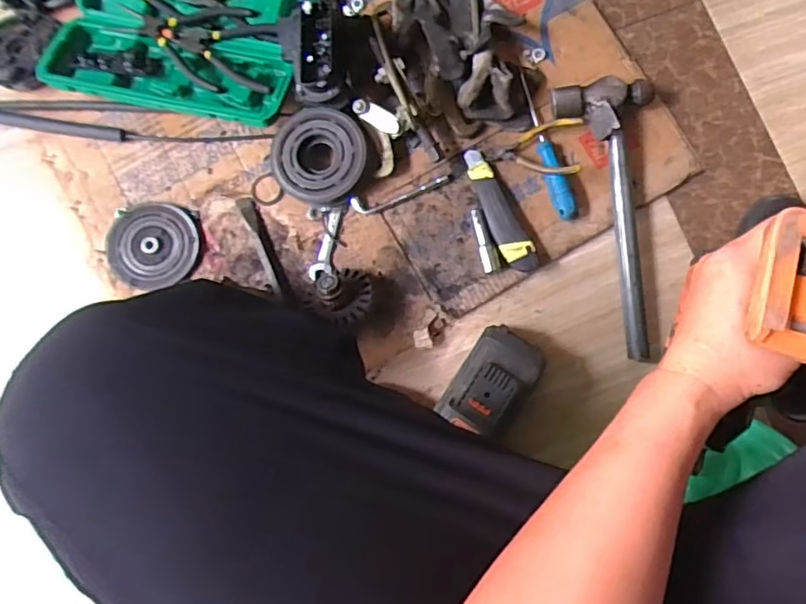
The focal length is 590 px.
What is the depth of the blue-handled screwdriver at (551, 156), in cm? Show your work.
Edges: (520, 71), (571, 221)
Physical size across the view ~ 18.8 cm
Size in pixels = sqrt((571 - 520)**2 + (221 - 71)**2) = 158 px
Distance = focal length * physical size / size in pixels = 590 * 18.8 / 158 = 70.2 cm
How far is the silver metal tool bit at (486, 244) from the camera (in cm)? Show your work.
Edges: (474, 206), (494, 274)
Physical size across the view ~ 8.2 cm
Size in pixels = sqrt((494 - 474)**2 + (274 - 206)**2) = 71 px
Distance = focal length * physical size / size in pixels = 590 * 8.2 / 71 = 68.1 cm
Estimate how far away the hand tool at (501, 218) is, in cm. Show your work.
Edges: (468, 150), (529, 272)
Physical size across the view ~ 16.2 cm
Size in pixels = sqrt((529 - 468)**2 + (272 - 150)**2) = 136 px
Distance = focal length * physical size / size in pixels = 590 * 16.2 / 136 = 70.3 cm
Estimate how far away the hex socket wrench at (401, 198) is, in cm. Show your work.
Edges: (349, 206), (451, 182)
Physical size across the view ~ 12.5 cm
Size in pixels = sqrt((451 - 349)**2 + (206 - 182)**2) = 105 px
Distance = focal length * physical size / size in pixels = 590 * 12.5 / 105 = 70.2 cm
